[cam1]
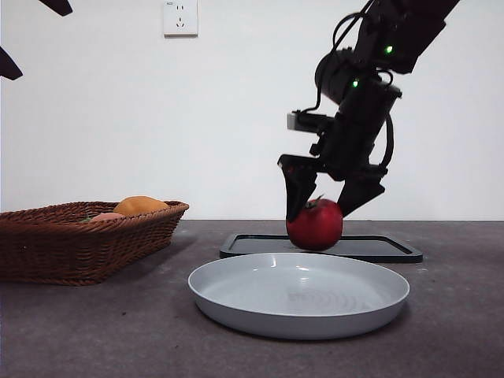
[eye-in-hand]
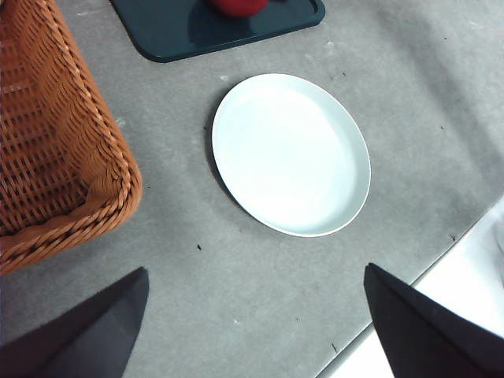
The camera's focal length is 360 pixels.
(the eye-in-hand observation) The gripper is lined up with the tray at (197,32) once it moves 7 cm left and 10 cm up.
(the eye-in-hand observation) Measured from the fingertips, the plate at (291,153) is 28 cm away.
